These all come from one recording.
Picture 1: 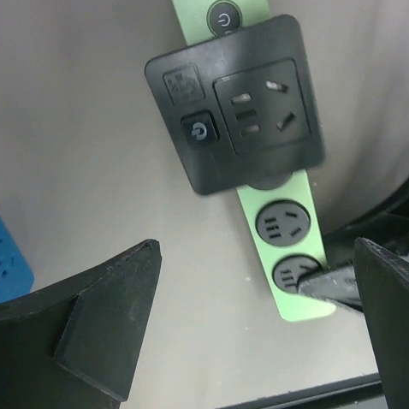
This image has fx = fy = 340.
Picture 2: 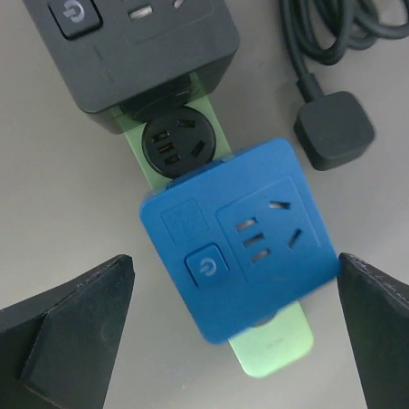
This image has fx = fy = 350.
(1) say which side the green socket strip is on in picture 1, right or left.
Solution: Right
